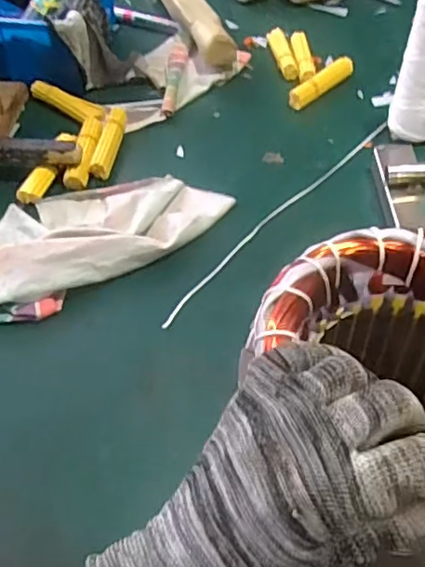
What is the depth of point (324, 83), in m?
0.68
